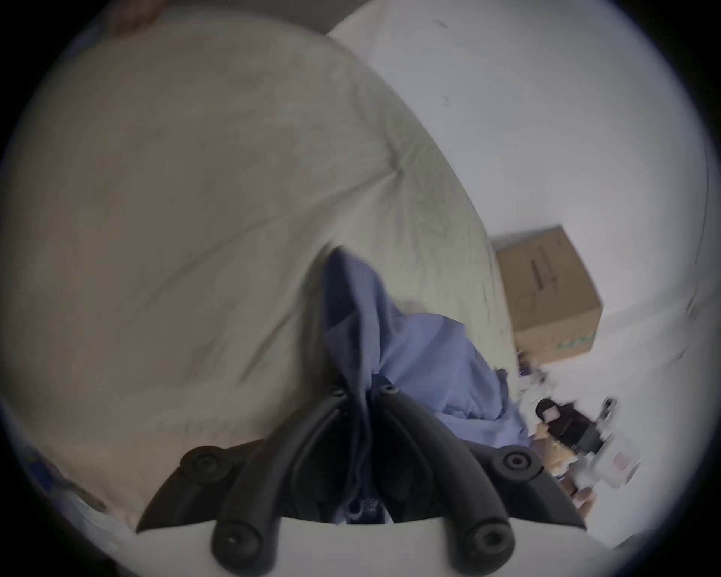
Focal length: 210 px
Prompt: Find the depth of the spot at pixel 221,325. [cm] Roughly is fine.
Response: I'd estimate 8 cm.

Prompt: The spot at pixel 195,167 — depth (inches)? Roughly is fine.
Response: Roughly 3 in from the viewpoint.

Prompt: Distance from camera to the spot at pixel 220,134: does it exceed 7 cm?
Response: Yep.

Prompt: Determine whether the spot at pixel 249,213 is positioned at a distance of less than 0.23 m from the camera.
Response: Yep.

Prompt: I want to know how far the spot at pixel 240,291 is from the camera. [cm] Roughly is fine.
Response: Around 9 cm.

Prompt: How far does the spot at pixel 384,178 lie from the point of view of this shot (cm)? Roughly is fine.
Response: Approximately 24 cm.

